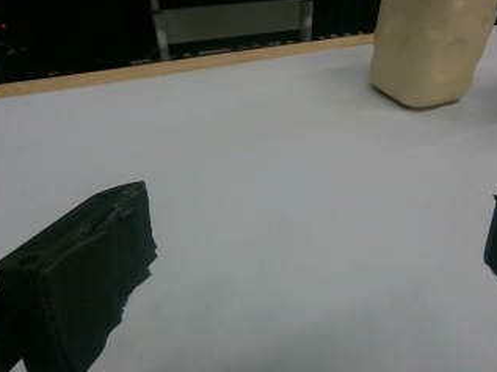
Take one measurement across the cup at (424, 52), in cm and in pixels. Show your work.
Physical size ≈ 9.9 cm
Edge pixels: (373, 52), (482, 52)
Apparent size = 482 - 373 = 109 px
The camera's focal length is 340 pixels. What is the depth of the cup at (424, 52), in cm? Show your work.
Depth = focal length * physical size / apparent size = 340 * 9.9 / 109 = 30.9 cm
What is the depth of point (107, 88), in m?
0.357
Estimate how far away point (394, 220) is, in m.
0.218
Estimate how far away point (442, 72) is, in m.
0.310
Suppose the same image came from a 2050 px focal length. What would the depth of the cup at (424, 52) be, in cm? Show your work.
Depth = focal length * physical size / apparent size = 2050 * 9.9 / 109 = 186.2 cm
